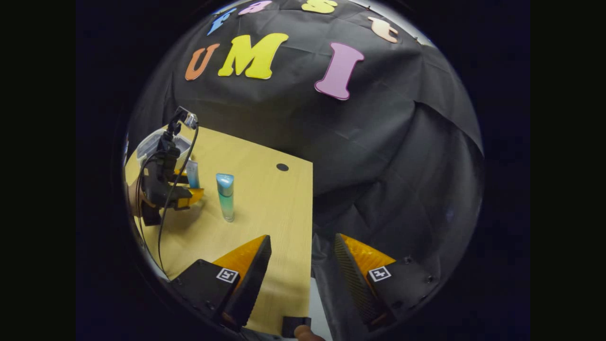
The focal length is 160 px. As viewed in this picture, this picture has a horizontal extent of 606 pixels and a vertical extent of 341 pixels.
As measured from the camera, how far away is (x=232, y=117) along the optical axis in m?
0.70

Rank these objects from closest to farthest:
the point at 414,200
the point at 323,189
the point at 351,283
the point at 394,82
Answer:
the point at 351,283 → the point at 394,82 → the point at 414,200 → the point at 323,189

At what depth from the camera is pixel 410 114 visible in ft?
2.03

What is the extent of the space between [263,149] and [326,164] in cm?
35.5

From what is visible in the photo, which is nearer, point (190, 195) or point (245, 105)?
point (190, 195)

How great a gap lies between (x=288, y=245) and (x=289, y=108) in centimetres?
65.9

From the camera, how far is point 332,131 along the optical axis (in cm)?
73.1

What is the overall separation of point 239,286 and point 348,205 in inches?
42.60

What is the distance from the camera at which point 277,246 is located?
400 mm

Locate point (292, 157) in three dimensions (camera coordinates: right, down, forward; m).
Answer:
(-0.042, -0.164, 0.822)

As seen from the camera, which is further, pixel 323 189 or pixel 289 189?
pixel 323 189

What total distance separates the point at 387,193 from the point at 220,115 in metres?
1.09

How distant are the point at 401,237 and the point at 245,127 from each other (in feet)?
3.64

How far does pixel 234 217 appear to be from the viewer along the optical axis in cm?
42.2

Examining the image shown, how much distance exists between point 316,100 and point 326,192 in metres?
0.62

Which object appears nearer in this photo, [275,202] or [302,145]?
[275,202]

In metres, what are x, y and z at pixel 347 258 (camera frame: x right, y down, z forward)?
(0.036, 0.064, 0.103)

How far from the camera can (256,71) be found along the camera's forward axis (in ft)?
1.77

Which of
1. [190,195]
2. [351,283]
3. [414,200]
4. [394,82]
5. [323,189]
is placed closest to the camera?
[351,283]

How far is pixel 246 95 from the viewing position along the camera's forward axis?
0.62 meters

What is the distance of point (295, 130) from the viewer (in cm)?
73.9

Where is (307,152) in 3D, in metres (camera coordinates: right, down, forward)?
(0.034, -0.199, 0.820)

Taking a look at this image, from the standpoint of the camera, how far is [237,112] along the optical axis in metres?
0.69
